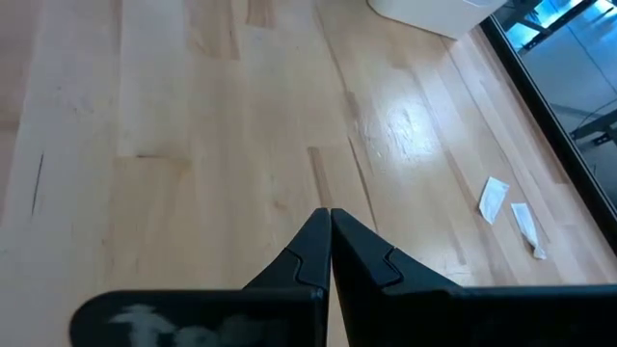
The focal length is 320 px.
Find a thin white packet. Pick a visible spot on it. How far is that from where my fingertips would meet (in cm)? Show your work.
Where the fingertips would meet: at (338, 226), depth ≈ 10.9 cm
Thin white packet: at (522, 211), depth ≈ 34.1 cm
Forward = object depth - fingertip depth = 34.1 - 10.9 = 23.2 cm
Right of the fingertips ≈ 22.4 cm
Down from the fingertips ≈ 2.4 cm
Straight-line distance = √(forward² + right² + down²) = √(23.2² + 22.4² + 2.4²) = 32.3 cm
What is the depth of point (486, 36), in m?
0.53
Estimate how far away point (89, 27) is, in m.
0.21
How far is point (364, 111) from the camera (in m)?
0.30
